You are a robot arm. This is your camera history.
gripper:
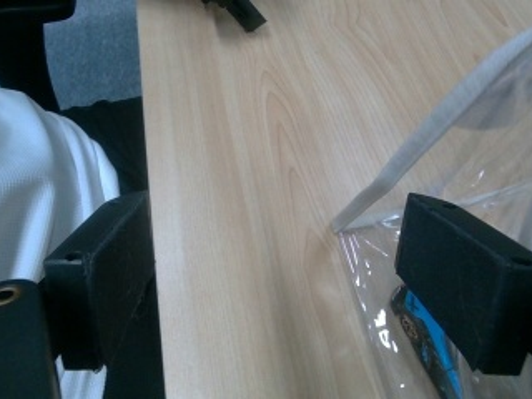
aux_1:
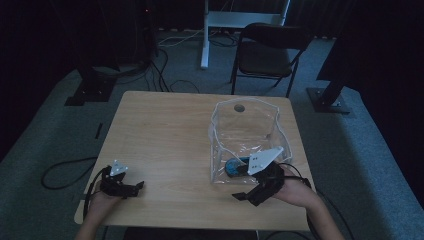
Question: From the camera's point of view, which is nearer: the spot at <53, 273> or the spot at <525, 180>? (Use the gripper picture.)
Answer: Closer: the spot at <53, 273>

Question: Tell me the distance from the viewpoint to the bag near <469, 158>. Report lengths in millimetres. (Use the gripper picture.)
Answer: That's 340 millimetres.

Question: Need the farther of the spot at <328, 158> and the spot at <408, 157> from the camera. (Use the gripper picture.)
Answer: The spot at <328, 158> sits farther back.

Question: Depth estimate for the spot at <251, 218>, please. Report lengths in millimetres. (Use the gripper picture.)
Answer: About 300 millimetres.

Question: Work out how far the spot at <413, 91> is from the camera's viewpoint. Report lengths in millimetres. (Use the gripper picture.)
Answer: Maybe 371 millimetres.

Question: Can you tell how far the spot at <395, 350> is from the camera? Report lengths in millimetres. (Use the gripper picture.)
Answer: The spot at <395, 350> sits about 264 millimetres away.

